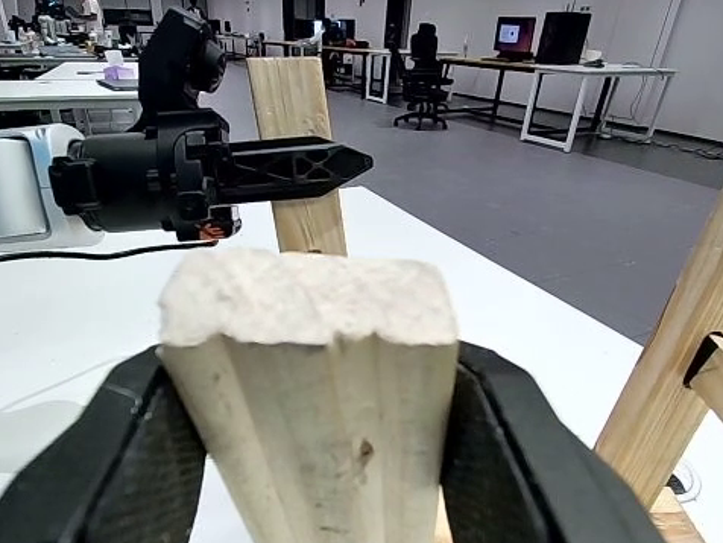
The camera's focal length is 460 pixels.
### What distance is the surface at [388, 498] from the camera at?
Approx. 8.4 centimeters

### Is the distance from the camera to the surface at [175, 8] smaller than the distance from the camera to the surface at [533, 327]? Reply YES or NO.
YES

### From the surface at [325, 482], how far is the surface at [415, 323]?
Approx. 3.6 centimeters

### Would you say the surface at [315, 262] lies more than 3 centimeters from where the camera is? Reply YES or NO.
YES

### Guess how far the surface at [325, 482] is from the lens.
Approx. 8.0 centimeters

